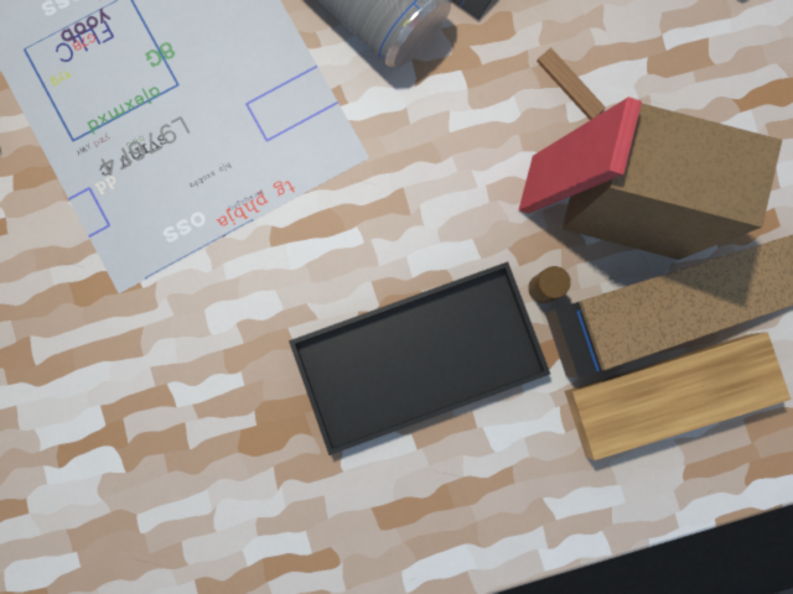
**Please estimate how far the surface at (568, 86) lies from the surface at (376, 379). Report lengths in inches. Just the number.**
10.2

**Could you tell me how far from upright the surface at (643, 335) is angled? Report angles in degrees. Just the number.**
76

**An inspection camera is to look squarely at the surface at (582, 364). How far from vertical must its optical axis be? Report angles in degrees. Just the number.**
1

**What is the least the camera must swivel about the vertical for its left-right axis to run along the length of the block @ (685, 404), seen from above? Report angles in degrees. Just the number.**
17

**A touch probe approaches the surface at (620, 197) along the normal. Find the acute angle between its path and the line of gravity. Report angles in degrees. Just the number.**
90

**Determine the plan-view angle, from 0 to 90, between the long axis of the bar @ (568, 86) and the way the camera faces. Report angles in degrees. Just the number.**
41

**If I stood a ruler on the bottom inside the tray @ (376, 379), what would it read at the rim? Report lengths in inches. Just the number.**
0.5

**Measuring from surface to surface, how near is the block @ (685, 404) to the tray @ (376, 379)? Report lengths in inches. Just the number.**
0.7

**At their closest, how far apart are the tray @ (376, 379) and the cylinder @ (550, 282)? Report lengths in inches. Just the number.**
0.3

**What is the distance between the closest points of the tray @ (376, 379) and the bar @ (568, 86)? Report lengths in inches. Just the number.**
5.0

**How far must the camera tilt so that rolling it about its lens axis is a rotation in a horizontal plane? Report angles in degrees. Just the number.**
5

